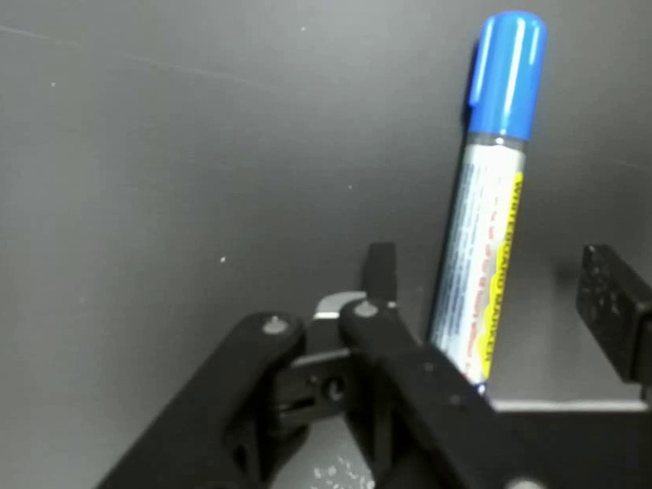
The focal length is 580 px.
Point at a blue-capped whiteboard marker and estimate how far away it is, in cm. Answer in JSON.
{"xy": [484, 225], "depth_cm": 16.9}
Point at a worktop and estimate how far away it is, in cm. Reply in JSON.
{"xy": [115, 200], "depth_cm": 17.0}
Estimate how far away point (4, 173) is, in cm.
16.7
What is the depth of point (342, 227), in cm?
17.7
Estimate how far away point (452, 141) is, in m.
0.180
